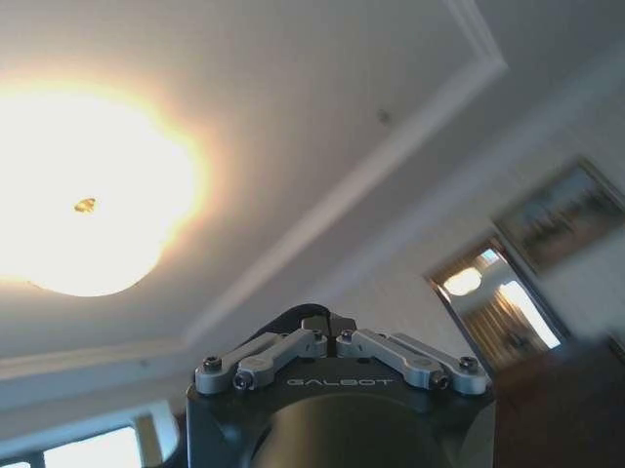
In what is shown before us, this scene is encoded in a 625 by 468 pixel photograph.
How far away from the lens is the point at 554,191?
9.200ft

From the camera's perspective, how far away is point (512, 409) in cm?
247.5

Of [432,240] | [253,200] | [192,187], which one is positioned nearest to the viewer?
[192,187]

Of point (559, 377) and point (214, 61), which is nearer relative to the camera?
point (214, 61)

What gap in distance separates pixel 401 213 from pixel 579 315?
1504 mm

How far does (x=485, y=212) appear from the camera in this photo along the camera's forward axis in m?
3.095

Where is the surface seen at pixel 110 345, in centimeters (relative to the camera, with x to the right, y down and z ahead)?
(-175.6, 97.5, 340.1)

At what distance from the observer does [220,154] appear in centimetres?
202.8

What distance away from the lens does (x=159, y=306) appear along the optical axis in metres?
3.187

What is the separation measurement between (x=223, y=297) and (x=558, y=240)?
9.106 ft

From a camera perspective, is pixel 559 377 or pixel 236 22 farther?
pixel 559 377

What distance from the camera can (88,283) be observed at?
6.188 feet

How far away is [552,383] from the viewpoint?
235.7 centimetres

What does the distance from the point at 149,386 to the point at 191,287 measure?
1867 mm

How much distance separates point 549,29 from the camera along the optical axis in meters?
2.166

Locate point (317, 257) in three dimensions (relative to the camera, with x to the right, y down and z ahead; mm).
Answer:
(96, 189, 3442)

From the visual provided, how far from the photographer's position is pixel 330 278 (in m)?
3.918

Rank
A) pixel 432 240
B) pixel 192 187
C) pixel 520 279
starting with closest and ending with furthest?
pixel 192 187
pixel 520 279
pixel 432 240

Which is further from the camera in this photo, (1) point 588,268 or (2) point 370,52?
(1) point 588,268

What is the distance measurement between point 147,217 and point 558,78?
111.93 inches

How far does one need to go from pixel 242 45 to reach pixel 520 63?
5.753 feet

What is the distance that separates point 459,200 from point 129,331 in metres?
3.059

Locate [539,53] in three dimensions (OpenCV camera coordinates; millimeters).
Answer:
(1420, -1126, 2313)
